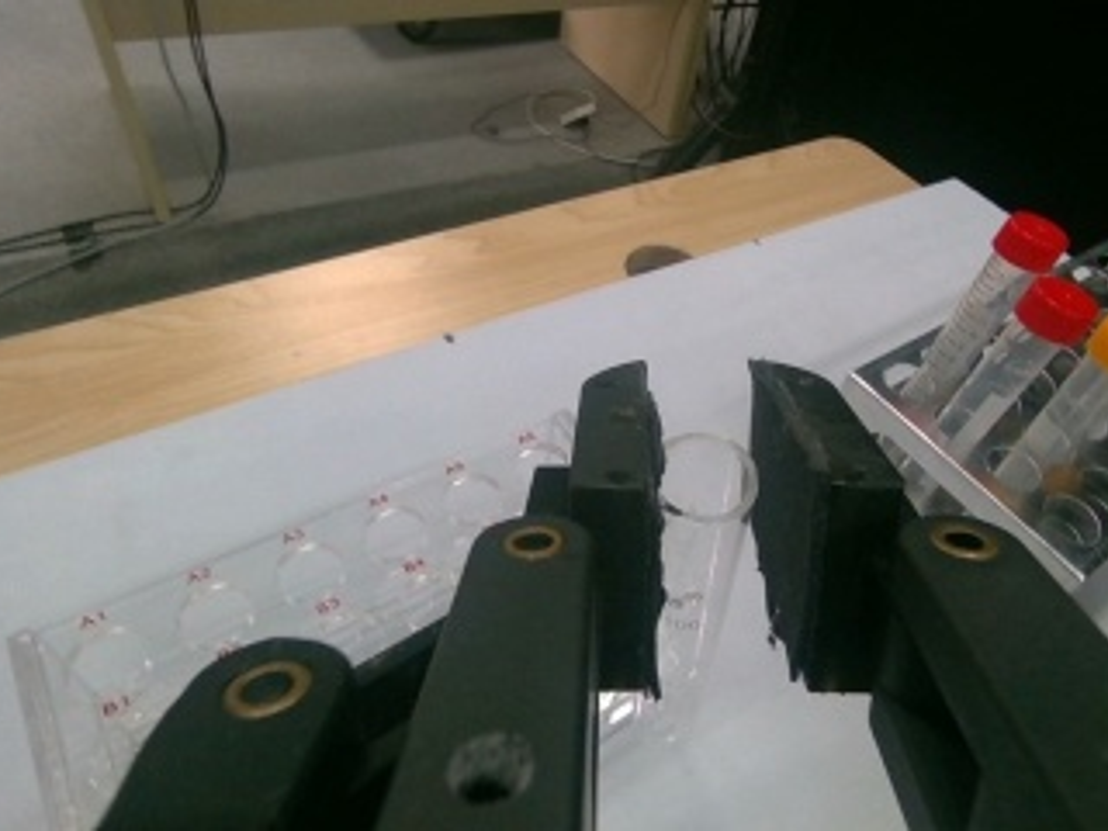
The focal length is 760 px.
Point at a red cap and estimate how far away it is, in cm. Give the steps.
Position in the image: (1033, 240)
Edge pixels: (1004, 223), (1056, 258)
Span in pixels = √((1056 - 1004)² + (258 - 223)²) = 63 px
True span ≈ 2.0 cm
Distance from the camera = focal length × true span / span in pixels = 760 × 2.0 / 63 = 24.1 cm
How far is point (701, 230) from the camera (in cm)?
49.2
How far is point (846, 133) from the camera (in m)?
1.30
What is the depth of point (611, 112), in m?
2.02
